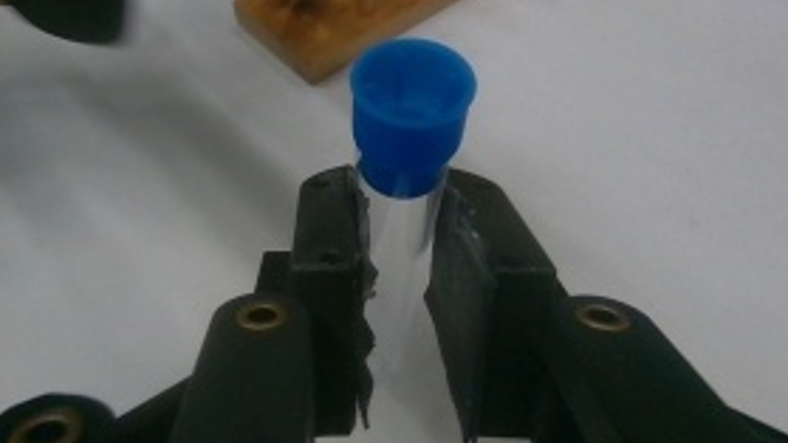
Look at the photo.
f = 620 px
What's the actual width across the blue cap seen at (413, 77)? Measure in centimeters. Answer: Maybe 1.2 centimeters.
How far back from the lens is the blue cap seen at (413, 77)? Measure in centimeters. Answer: Close to 6.8 centimeters.
